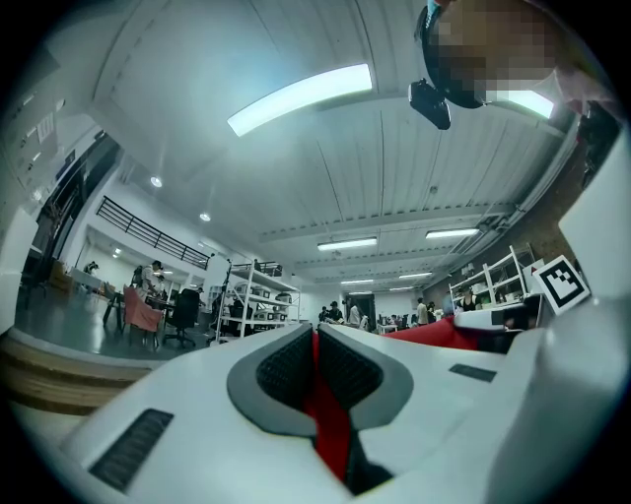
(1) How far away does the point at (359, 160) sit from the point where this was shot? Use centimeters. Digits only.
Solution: 166.5
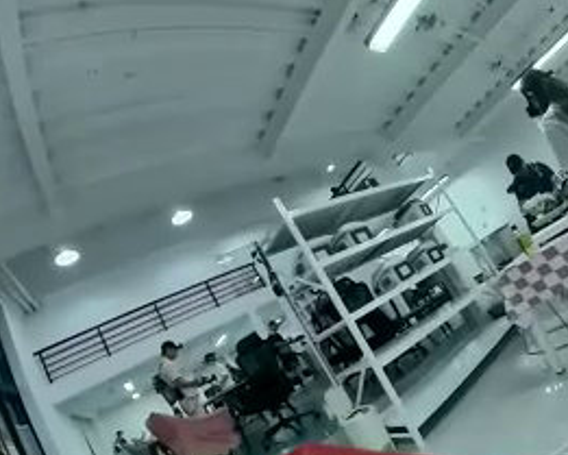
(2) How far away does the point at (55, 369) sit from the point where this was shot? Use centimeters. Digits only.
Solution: 513.7
